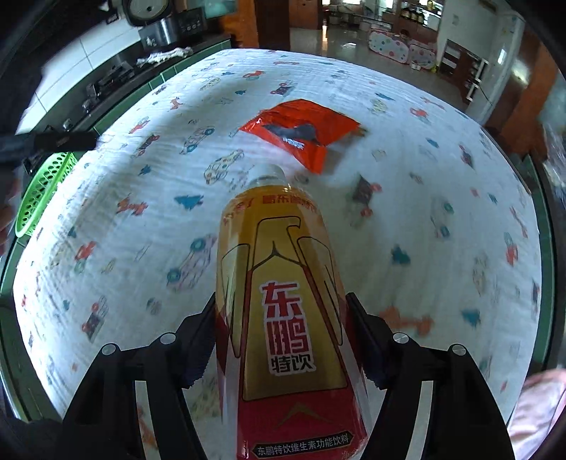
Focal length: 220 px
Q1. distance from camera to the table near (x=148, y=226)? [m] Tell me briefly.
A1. The estimated depth of the table near (x=148, y=226) from the camera is 0.184 m.

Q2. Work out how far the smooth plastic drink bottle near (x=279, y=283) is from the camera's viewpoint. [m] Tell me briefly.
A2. The smooth plastic drink bottle near (x=279, y=283) appears at a camera distance of 0.088 m.

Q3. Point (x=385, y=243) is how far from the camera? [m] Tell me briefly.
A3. The estimated depth of point (x=385, y=243) from the camera is 0.165 m.

